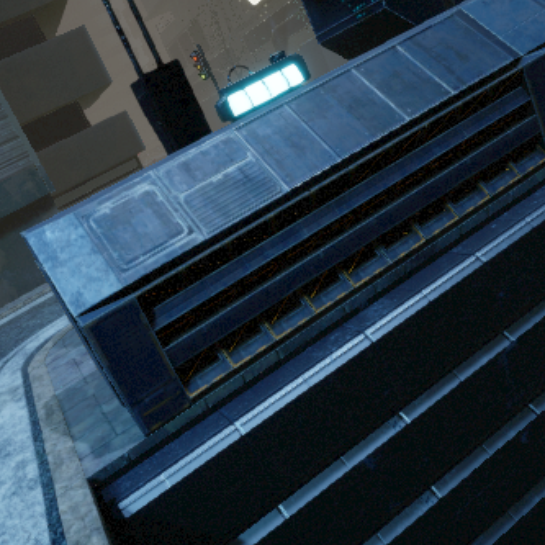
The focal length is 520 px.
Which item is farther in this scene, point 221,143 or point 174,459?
point 221,143

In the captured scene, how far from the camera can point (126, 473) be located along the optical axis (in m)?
4.44

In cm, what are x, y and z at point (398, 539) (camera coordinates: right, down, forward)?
(117, 261, 548)

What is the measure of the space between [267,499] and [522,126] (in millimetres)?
4885

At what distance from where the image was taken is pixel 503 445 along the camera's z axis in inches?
239

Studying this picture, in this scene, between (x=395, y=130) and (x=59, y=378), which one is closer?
(x=395, y=130)

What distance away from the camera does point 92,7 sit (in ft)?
240

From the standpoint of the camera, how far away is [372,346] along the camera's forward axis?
509cm

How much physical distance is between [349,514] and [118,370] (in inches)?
102

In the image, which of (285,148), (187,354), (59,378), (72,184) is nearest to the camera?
(187,354)

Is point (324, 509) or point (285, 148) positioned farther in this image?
point (285, 148)

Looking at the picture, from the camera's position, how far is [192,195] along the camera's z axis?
4913 millimetres

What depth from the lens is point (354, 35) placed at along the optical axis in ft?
30.0

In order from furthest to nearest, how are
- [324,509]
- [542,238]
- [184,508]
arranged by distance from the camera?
[542,238] > [324,509] > [184,508]

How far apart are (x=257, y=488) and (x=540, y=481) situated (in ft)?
12.0

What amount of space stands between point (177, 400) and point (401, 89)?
4.02m

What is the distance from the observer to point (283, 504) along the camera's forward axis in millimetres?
4869

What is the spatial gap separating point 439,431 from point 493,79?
3.85 m

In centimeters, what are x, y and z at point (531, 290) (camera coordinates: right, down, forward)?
(261, 18, 605)

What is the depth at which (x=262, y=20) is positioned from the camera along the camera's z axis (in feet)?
112

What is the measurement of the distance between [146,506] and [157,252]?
6.93ft

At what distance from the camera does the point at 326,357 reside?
497 centimetres

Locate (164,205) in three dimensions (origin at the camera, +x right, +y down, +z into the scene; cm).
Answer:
(-104, -63, 481)
